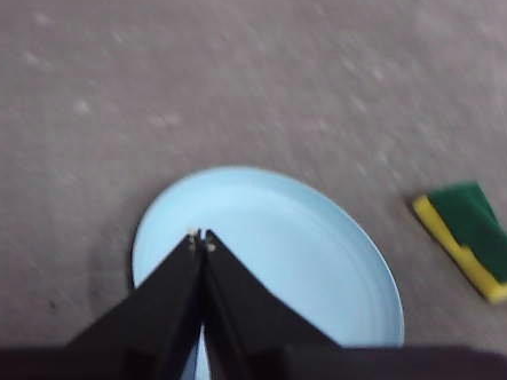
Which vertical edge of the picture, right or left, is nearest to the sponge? right
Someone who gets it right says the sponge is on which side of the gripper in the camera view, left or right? right
